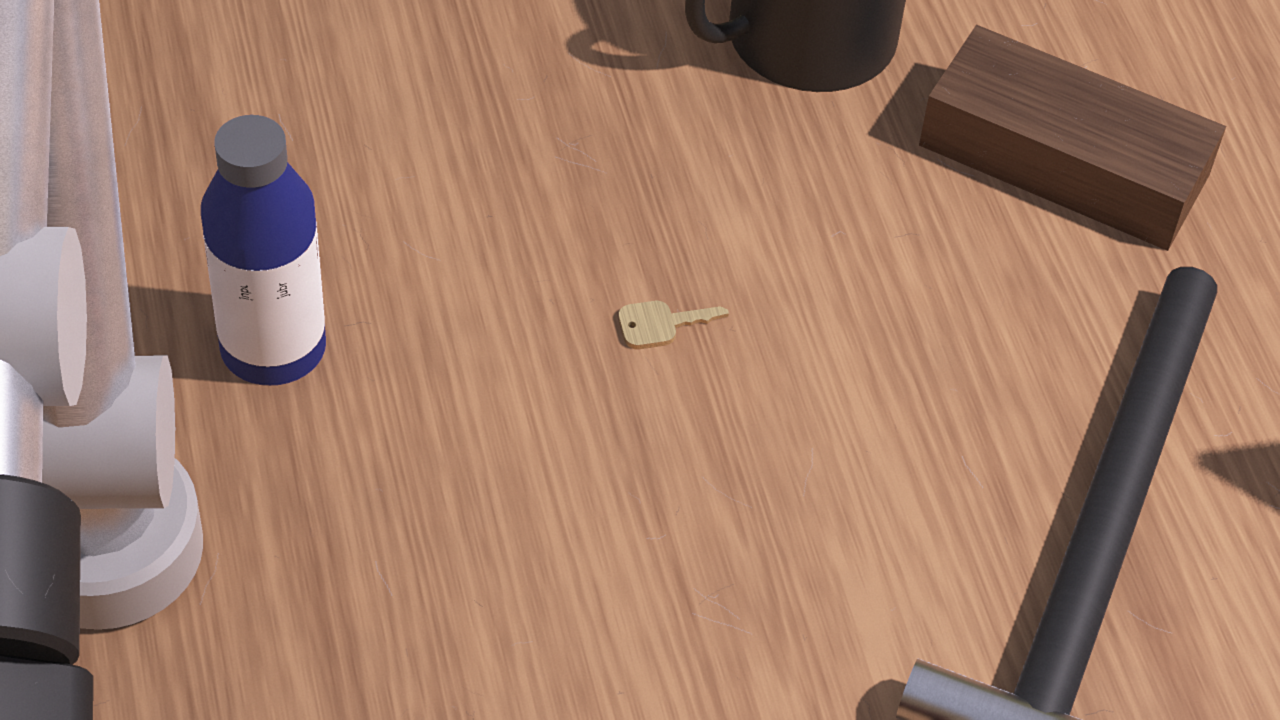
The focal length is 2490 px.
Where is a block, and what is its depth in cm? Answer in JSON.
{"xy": [1071, 136], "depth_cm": 122.2}
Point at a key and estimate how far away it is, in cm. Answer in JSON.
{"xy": [659, 322], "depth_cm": 118.1}
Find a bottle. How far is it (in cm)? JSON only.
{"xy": [262, 256], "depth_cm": 107.8}
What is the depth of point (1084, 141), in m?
1.22
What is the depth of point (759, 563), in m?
1.10
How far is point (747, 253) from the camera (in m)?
1.21
